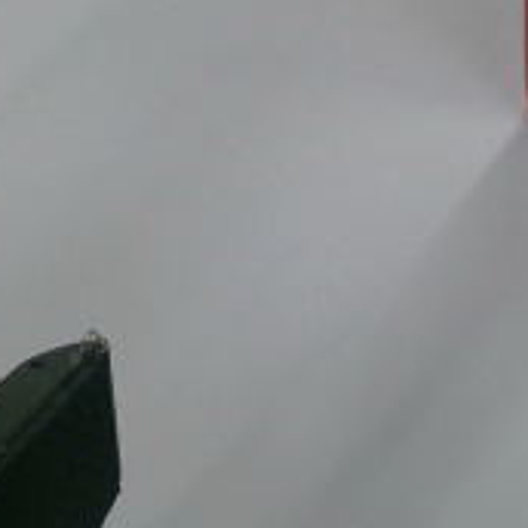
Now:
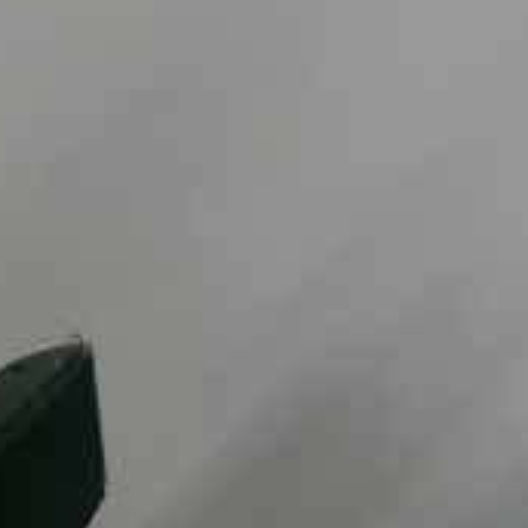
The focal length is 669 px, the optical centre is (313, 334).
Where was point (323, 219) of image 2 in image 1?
[315, 372]
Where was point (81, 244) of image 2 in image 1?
[120, 397]
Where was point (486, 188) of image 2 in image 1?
[447, 344]
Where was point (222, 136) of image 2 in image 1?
[232, 304]
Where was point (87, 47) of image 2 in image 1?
[122, 231]
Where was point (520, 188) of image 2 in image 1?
[474, 343]
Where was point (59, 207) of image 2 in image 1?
hidden
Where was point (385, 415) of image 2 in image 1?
out of view
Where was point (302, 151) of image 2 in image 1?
[297, 315]
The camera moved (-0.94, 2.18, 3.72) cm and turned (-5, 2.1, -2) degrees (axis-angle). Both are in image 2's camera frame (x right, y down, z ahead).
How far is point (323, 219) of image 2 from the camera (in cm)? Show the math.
Same point in image 1: (315, 372)
Lens distortion: small
Without the rotation = (315, 372) rotated by (5, -2.1, 2) degrees = (290, 313)
Shift in y = 313 - 219 = 94 px
Pixels from centre = 313 - 334 = -21 px
Depth = (focal length × move down - pixels from centre × move ahead) / shift = (669 × 2.18 - (-21) × 3.72) / 94 = (1458.42 - (-78.12)) / 94 = 1536.54 / 94 = 16.3 cm
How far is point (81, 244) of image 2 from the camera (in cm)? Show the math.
Same point in image 1: (120, 397)
Lens distortion: small
Without the rotation = (120, 397) rotated by (5, -2.1, 2) degrees = (93, 332)
Shift in y = 332 - 244 = 88 px
Pixels from centre = 332 - 334 = -2 px
Depth = (focal length × move down - pixels from centre × move ahead) / shift = (669 × 2.18 - (-2) × 3.72) / 88 = (1458.42 - (-7.44)) / 88 = 1465.86 / 88 = 16.7 cm
